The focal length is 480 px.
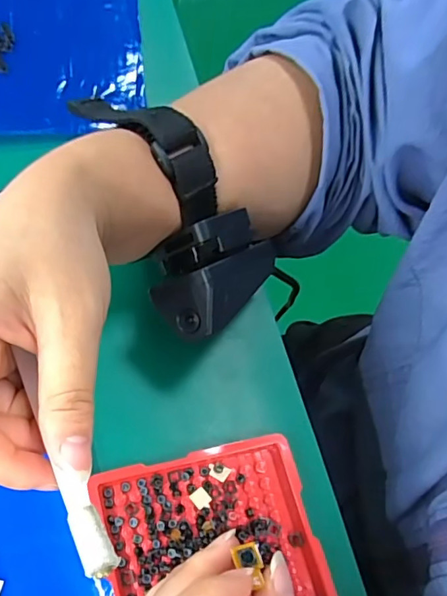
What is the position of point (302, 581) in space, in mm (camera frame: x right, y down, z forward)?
(38, 133, 217)

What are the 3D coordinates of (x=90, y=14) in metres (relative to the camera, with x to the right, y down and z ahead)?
(-0.095, -0.187, 0.362)

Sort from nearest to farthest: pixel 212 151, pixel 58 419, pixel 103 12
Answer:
pixel 58 419
pixel 212 151
pixel 103 12

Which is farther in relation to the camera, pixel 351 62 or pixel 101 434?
pixel 351 62

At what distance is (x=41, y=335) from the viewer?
150mm

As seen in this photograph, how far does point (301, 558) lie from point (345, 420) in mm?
139

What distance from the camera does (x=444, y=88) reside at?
0.256 meters

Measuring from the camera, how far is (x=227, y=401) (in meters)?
0.254

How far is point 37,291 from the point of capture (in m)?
0.150

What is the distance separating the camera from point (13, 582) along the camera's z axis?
19.0 cm

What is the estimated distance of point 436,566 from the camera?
0.225m

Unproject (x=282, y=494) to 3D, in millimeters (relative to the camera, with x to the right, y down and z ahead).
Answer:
(28, 97, 234)

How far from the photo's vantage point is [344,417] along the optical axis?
1.153 feet

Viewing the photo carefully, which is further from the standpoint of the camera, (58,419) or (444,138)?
(444,138)

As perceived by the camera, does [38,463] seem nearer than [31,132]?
Yes

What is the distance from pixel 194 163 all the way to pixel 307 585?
197 millimetres

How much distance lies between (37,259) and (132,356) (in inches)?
4.43

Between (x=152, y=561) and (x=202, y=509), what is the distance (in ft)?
0.113

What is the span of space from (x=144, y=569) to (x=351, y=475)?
168 millimetres

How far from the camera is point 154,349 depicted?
0.261 meters

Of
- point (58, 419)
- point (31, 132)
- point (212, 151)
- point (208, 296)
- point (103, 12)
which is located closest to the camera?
point (58, 419)

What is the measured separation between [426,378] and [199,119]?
17.2 centimetres

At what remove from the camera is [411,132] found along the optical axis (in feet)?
0.864
